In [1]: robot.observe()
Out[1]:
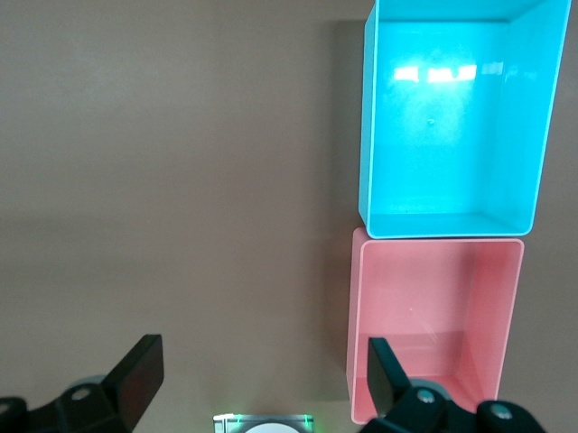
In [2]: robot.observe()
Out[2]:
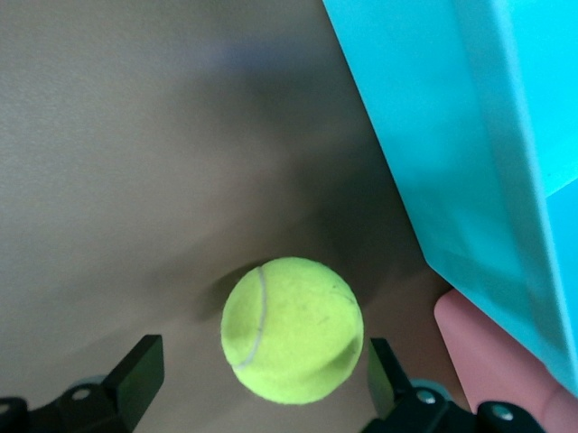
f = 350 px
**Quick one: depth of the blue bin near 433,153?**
Around 13.4 cm.

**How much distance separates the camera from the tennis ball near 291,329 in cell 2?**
Depth: 13.9 cm.

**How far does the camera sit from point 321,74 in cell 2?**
It's about 16.7 cm away.

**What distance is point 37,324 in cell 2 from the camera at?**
The depth is 16.3 cm.

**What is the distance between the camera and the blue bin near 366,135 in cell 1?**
Depth: 50.7 cm.

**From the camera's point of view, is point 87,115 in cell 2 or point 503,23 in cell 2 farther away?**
I'd go with point 87,115 in cell 2.

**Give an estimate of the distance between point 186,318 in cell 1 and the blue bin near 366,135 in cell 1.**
roughly 43.7 cm

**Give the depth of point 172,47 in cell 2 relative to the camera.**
14.8 cm or so.

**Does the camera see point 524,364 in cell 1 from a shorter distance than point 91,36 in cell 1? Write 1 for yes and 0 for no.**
0

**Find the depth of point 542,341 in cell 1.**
Somewhere near 65.8 cm.

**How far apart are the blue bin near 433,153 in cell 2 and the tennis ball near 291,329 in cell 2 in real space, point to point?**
I'd say 8.9 cm.

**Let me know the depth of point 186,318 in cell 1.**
62.3 cm from the camera.

